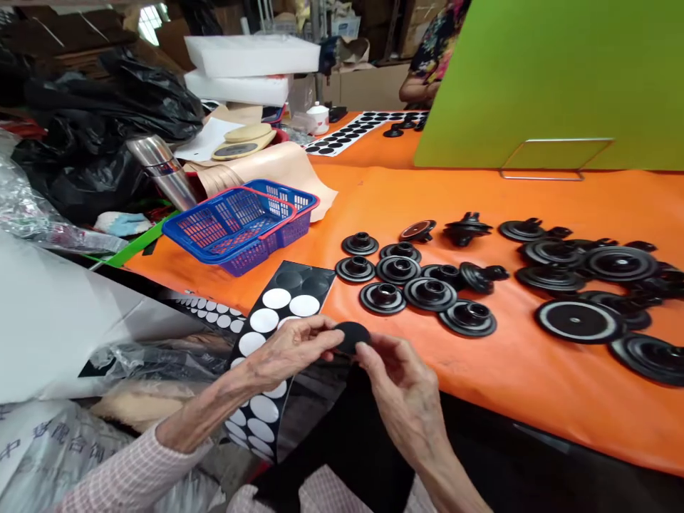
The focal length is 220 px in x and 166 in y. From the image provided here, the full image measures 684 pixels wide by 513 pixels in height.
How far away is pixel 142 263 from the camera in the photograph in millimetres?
386

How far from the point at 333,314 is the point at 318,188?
401 mm

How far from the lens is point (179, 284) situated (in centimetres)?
36.1

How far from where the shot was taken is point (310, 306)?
33.2 centimetres

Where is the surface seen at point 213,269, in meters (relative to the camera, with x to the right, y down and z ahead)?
(-0.239, 0.032, 0.373)

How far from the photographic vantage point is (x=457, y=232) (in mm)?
429

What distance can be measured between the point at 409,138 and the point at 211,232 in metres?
0.756

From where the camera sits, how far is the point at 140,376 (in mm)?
508

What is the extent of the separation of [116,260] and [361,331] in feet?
1.611

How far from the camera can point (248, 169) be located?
416mm

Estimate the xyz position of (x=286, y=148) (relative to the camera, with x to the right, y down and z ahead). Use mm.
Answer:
(-119, -304, 459)

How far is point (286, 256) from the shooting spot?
0.398 metres

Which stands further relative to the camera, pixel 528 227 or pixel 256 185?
pixel 528 227

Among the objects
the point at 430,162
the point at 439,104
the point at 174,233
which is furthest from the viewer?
the point at 430,162

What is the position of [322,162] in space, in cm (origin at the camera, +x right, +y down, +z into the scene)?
(-6.7, -38.3, 68.5)

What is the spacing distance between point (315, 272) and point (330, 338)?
0.171 m

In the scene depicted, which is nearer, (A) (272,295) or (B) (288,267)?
(A) (272,295)

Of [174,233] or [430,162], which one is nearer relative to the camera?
[174,233]

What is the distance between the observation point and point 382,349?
0.855 feet

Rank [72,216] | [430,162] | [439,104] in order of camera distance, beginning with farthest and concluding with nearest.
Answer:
1. [430,162]
2. [439,104]
3. [72,216]

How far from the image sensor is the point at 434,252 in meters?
0.433

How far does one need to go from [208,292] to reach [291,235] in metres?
0.203

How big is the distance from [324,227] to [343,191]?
6.42 inches
